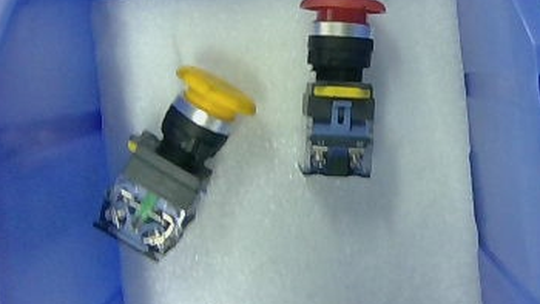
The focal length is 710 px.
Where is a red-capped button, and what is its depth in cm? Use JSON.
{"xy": [335, 8], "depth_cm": 30.6}
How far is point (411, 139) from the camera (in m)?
0.335
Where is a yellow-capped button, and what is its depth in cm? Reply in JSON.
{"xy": [215, 96], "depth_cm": 30.3}
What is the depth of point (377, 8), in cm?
31.3
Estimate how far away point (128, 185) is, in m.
0.305
